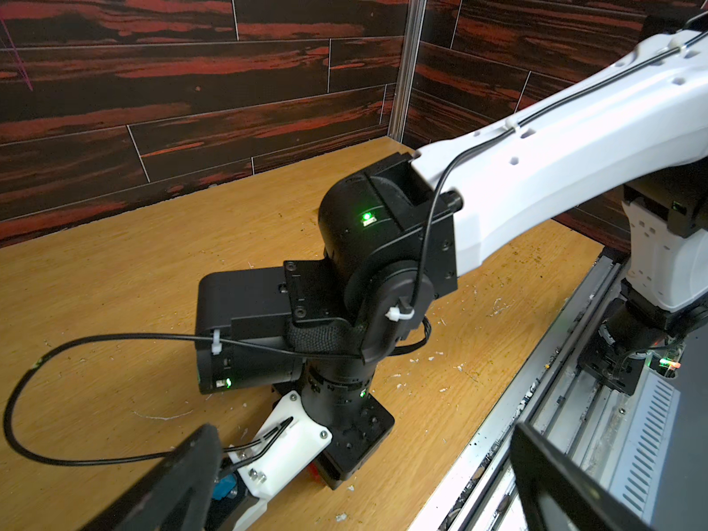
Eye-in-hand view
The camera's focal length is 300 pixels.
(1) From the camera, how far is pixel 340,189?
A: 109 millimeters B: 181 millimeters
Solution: B: 181 millimeters
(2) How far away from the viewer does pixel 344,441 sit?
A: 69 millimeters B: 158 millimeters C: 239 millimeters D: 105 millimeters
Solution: C: 239 millimeters
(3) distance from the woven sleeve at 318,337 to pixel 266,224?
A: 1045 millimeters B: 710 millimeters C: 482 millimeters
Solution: C: 482 millimeters
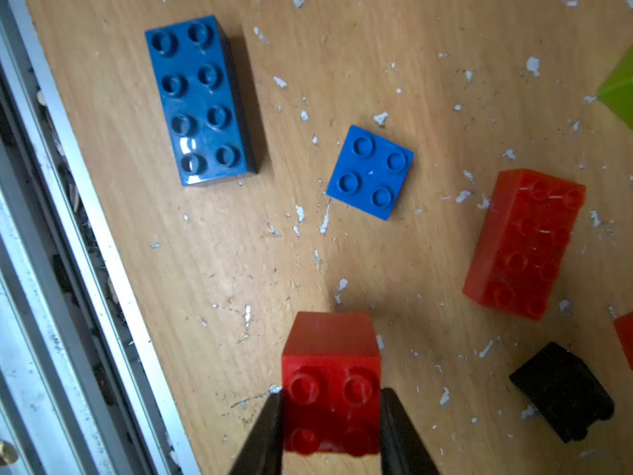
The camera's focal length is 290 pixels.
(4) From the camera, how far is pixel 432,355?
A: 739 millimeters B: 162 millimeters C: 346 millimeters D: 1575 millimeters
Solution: B: 162 millimeters
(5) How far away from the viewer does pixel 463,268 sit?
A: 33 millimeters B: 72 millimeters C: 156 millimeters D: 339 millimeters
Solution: C: 156 millimeters
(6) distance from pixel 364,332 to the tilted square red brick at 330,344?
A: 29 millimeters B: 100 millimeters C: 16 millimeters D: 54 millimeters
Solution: C: 16 millimeters
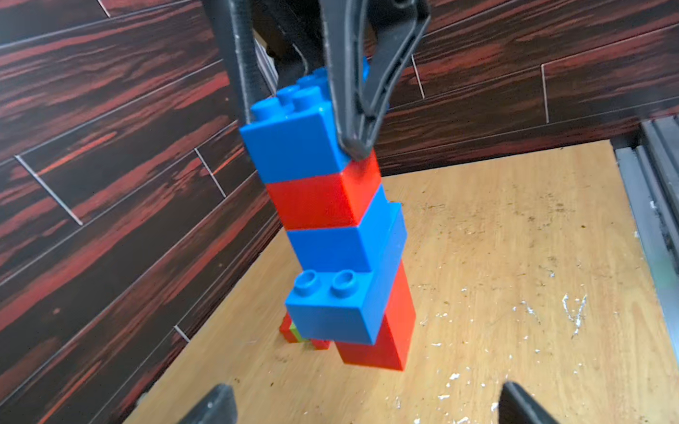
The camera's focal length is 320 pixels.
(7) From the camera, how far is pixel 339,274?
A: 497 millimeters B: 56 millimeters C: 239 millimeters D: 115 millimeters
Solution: D: 115 millimeters
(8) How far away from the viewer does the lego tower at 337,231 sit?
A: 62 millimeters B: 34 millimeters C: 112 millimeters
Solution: C: 112 millimeters
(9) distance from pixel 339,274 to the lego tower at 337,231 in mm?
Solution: 15 millimeters
